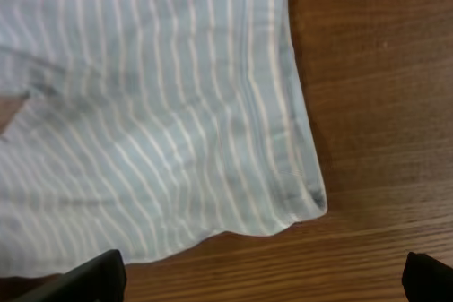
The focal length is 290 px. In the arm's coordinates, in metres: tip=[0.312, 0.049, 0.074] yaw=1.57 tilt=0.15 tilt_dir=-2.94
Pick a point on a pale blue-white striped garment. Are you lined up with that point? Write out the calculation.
Pale blue-white striped garment: at (151, 155)
Going straight down, the gripper lands at: (275, 175)
Error right in the image ≈ -0.077 m
Error up in the image ≈ 0.012 m
Image right, in the arm's axes = (cos(yaw), sin(yaw)) = (cos(1.57), sin(1.57)) = (0.001, 1.000)
Image up, in the arm's axes = (-sin(yaw), cos(yaw)) = (-1.000, 0.001)
Move = error right × image right + error up × image up = -0.077 × (0.001, 1.000) + 0.012 × (-1.000, 0.001) = (-0.012, -0.077) m
Goal = tip + move = (0.312, 0.049) + (-0.012, -0.077) = (0.300, -0.028) m
Length of the move = √((-0.012)² + (-0.077)²) = 0.078 m
Lined up (within 0.02 m)? 0.078 ≥ 0.02, so no
